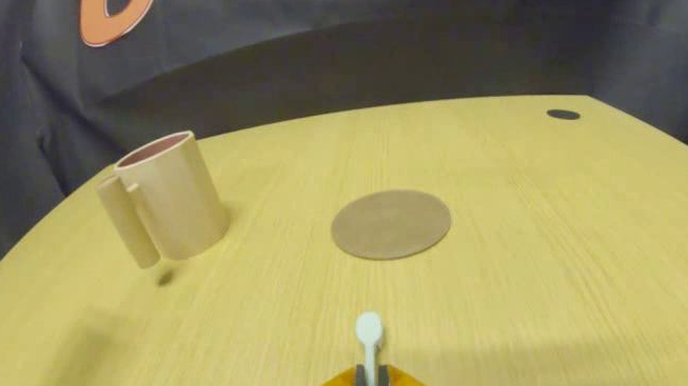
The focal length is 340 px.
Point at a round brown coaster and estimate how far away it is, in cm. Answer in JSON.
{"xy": [391, 223], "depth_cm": 26.5}
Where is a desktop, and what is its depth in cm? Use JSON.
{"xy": [594, 260], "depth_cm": 19.3}
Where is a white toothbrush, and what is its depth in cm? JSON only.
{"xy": [369, 338], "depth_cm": 16.2}
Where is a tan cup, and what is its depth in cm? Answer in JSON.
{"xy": [171, 194], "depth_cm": 23.2}
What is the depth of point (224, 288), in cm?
22.1
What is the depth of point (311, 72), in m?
0.559
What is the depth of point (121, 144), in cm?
65.7
